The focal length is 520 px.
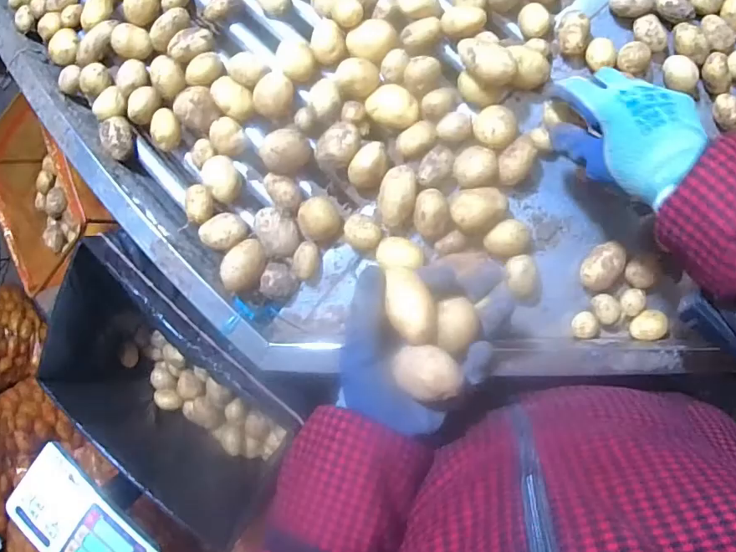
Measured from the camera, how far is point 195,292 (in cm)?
45.2

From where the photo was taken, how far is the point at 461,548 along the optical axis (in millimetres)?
228

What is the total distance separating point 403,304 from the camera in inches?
13.90

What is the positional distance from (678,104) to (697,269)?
12.6 centimetres

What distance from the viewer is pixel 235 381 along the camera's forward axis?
0.588 m

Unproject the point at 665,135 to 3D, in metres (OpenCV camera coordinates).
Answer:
(0.194, -0.100, 0.296)

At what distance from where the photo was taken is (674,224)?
0.278m

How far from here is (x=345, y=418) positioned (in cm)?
36.2

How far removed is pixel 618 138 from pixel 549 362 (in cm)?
20.6

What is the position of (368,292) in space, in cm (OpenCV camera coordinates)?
(0.1, 1.1, 35.8)

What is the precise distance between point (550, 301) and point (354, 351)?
0.691ft

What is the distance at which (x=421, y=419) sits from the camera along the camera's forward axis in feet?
1.200

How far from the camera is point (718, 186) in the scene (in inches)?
9.94

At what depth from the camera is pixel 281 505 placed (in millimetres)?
362

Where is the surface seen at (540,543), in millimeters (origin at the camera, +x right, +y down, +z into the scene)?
(67, 114, 187)
